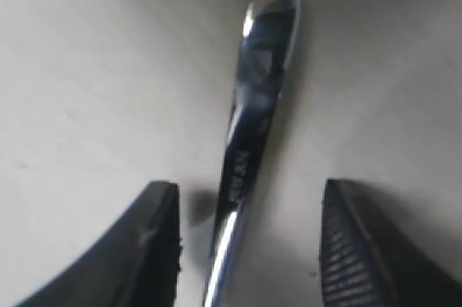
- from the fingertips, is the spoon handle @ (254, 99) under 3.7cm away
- yes
